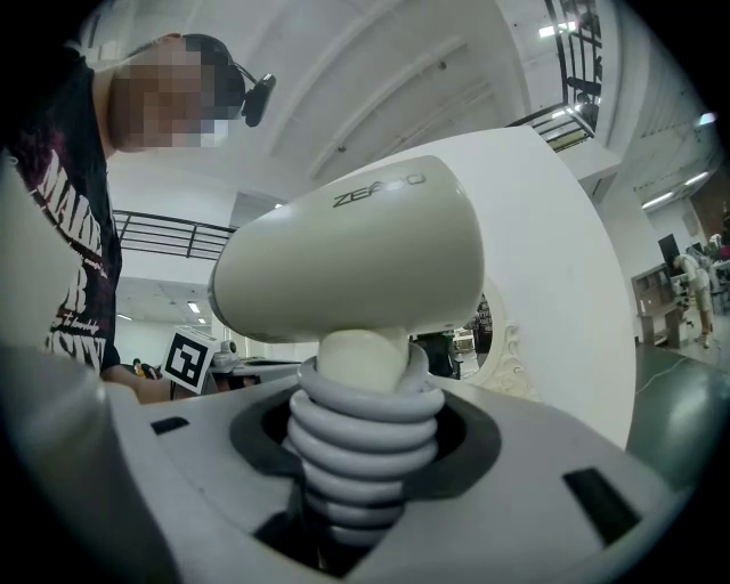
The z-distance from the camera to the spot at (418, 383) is 6.6 cm.
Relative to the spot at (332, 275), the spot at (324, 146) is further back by 356.3 cm.
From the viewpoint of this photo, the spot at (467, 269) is 6.1 cm away.
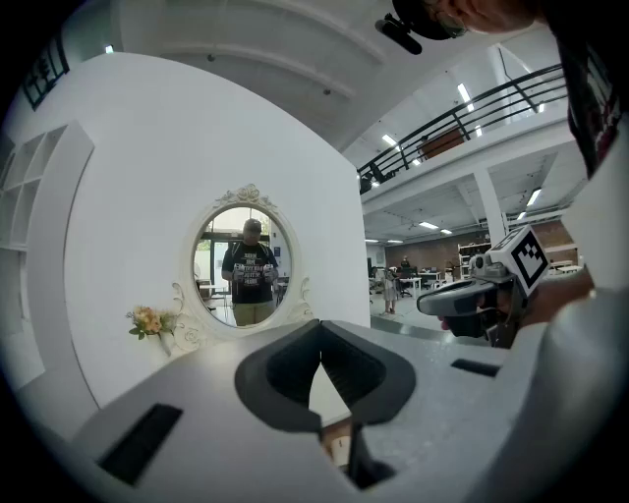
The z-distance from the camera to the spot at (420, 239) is 561.9 cm.
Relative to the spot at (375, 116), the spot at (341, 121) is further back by 53.3 cm.
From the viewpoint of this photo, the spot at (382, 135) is 416.8 cm away.
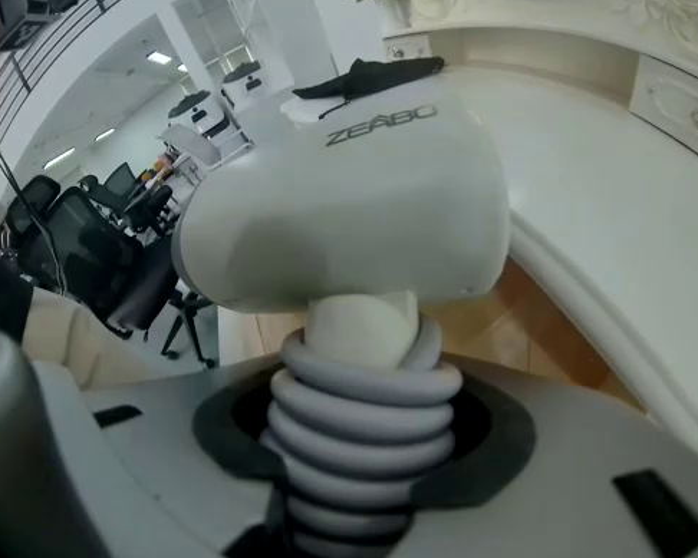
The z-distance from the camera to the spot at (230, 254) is 8.8 cm.
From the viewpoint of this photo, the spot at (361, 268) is 7.4 cm away.
